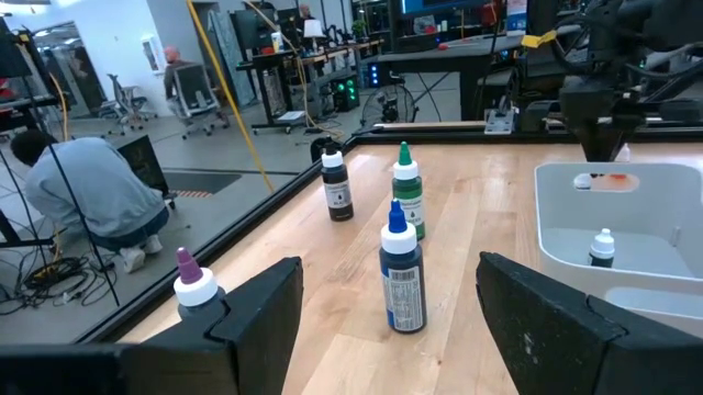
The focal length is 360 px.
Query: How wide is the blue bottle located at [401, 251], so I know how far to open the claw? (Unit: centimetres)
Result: 3
